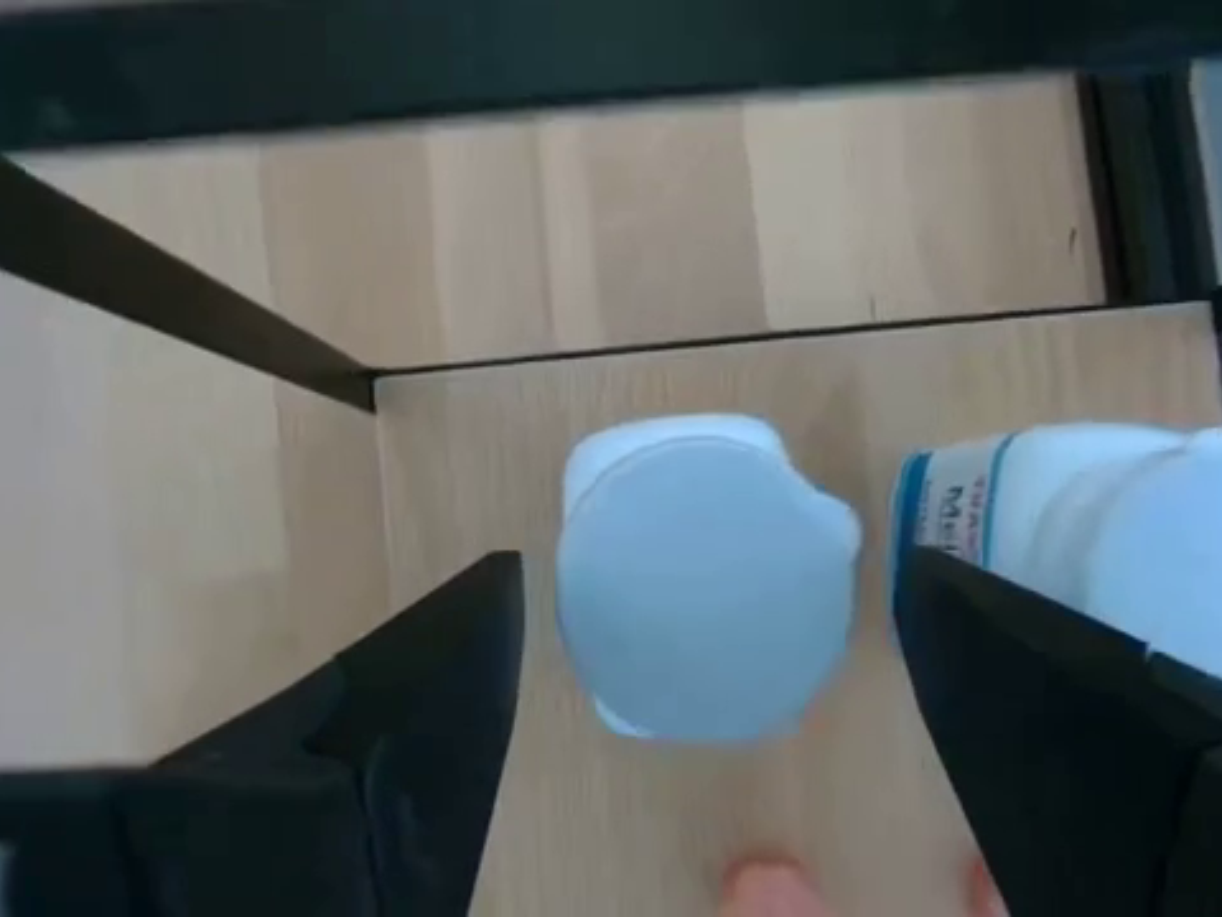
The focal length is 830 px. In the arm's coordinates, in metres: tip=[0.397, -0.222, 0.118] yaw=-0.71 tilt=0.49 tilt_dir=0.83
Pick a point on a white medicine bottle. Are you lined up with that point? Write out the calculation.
White medicine bottle: at (701, 574)
Where the gripper would land: (711, 592)
Offset right in the image ≈ -0.002 m
Offset up in the image ≈ 0.002 m
Image right, in the arm's axes = (cos(yaw), sin(yaw)) = (cos(-0.71), sin(-0.71)) = (0.758, -0.652)
Image up, in the arm's axes = (-sin(yaw), cos(yaw)) = (0.652, 0.758)
Move = offset right · image right + offset up · image up = -0.002 · (0.758, -0.652) + 0.002 · (0.652, 0.758) = (0.000, 0.003) m
New position = tip + move = (0.397, -0.222) + (0.000, 0.003) = (0.397, -0.219) m
Length of the move = √(0.000² + 0.003²) = 0.003 m
Lined up (within 0.02 m)? 0.003 < 0.02, so yes
